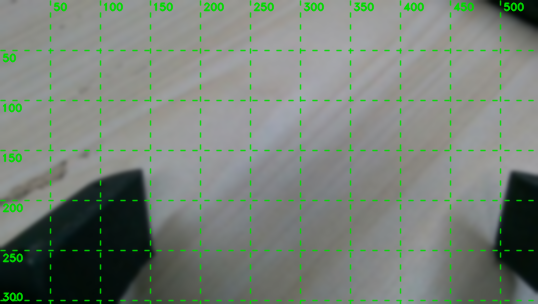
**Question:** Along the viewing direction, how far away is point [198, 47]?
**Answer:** Roughly 13.3 cm from the viewpoint.

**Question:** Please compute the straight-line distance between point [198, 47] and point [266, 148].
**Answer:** 5.0 cm

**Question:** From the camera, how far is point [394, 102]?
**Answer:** 11.7 cm or so.

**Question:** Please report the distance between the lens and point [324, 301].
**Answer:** Around 9.0 cm.

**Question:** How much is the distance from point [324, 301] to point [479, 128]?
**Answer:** Looks like 7.4 cm.

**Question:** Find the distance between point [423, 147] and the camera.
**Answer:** The camera is 10.9 cm from point [423, 147].

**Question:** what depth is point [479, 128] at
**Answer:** The camera is 11.1 cm from point [479, 128].

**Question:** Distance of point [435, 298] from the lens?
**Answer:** About 8.9 cm from the camera.

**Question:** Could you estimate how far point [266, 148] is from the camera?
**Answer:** Somewhere near 11.2 cm.

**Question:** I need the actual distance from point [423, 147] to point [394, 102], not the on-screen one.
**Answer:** About 1.8 cm.

